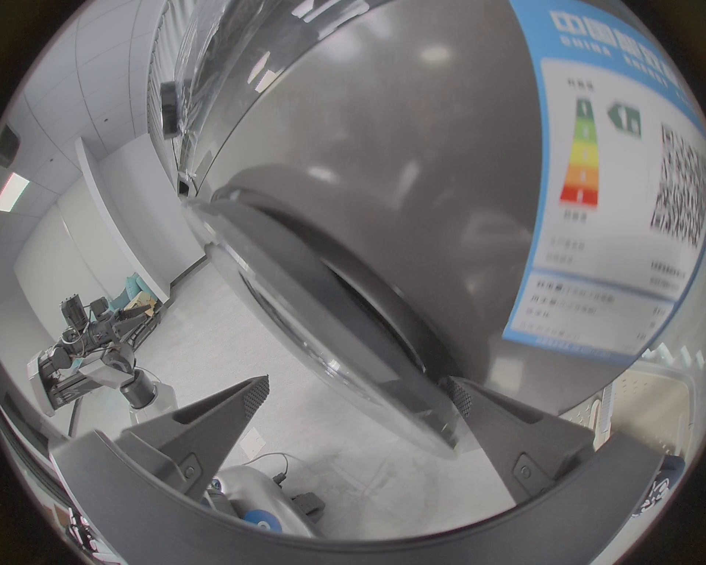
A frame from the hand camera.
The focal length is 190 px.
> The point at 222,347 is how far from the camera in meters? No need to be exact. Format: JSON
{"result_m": 1.06}
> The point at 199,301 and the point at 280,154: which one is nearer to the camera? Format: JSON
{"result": "point at 280,154"}
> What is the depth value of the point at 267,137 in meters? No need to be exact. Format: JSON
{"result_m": 0.06}
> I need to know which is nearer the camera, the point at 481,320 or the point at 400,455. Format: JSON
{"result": "point at 481,320"}
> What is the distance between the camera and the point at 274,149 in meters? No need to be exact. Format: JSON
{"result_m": 0.06}
